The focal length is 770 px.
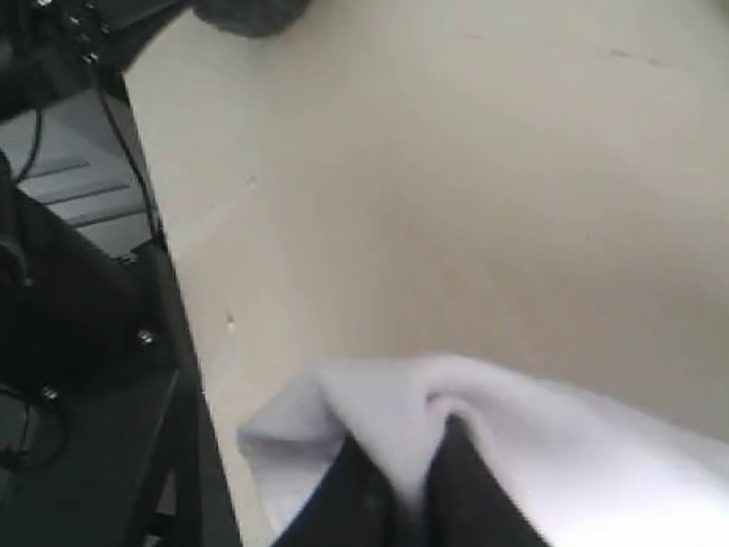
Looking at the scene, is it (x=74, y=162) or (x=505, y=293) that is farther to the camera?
(x=74, y=162)

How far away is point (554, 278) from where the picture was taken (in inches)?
17.17

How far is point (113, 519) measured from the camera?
462 mm

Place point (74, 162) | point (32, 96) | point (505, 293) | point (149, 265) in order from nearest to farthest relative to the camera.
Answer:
point (32, 96) < point (505, 293) < point (149, 265) < point (74, 162)

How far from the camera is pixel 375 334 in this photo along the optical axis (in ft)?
1.52

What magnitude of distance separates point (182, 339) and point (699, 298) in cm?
32.0

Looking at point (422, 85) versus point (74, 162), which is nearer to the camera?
point (422, 85)

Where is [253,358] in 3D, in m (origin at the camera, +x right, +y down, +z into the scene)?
(-0.069, 0.053, 0.490)

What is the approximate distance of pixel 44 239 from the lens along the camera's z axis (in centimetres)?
45.2

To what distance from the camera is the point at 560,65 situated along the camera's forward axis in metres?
0.52

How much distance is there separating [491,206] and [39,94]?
258 millimetres

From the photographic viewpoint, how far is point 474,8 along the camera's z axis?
57.4 centimetres

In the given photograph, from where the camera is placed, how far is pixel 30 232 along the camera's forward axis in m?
0.44

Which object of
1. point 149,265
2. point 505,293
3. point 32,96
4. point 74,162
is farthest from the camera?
point 74,162

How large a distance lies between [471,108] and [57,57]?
0.27 meters

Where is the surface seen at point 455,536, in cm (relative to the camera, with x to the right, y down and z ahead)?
(1.0, 2.8, 8.3)

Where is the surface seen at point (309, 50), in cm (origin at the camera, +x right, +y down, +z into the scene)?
(-4.4, -17.9, 62.3)

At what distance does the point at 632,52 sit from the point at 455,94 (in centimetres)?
12.0

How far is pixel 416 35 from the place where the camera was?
0.58m

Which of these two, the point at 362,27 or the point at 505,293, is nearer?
the point at 505,293

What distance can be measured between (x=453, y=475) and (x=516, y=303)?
1.147ft

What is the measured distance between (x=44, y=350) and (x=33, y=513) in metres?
0.10

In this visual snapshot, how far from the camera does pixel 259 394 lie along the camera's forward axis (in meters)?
0.47
